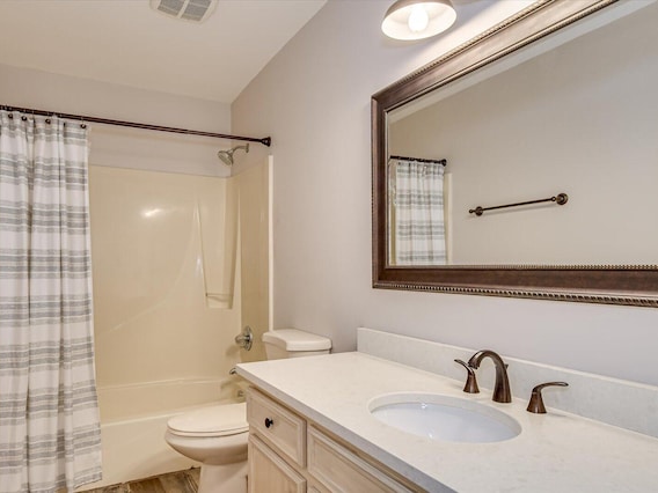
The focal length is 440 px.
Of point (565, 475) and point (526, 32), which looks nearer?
point (565, 475)

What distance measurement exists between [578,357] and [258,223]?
84.3 inches

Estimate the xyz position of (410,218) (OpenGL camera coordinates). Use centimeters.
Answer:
(30, 10, -162)

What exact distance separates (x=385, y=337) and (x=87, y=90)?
2696mm

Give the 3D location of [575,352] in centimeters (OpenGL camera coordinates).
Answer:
(60, -26, -108)

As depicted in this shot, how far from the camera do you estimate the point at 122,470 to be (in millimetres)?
2623

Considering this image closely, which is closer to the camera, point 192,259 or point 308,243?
point 308,243

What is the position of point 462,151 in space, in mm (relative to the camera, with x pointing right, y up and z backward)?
(431, 308, -1418)

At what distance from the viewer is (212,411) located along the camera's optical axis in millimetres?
2208

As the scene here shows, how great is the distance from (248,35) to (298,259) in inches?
50.4

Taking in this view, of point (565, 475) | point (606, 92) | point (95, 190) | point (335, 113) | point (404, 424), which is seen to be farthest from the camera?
point (95, 190)

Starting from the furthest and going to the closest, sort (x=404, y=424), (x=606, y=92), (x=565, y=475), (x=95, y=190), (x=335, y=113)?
(x=95, y=190) → (x=335, y=113) → (x=404, y=424) → (x=606, y=92) → (x=565, y=475)

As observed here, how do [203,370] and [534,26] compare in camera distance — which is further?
[203,370]

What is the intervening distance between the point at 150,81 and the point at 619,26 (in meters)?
2.90

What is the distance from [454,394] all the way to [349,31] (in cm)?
159

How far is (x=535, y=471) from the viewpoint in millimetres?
764

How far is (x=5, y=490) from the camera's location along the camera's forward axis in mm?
2098

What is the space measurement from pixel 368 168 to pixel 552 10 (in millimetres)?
863

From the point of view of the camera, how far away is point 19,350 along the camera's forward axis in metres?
2.16

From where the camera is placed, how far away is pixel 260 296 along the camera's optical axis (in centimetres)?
287

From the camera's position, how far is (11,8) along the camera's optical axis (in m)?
2.18

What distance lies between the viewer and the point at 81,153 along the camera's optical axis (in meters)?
2.40

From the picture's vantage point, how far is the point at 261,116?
2943 millimetres
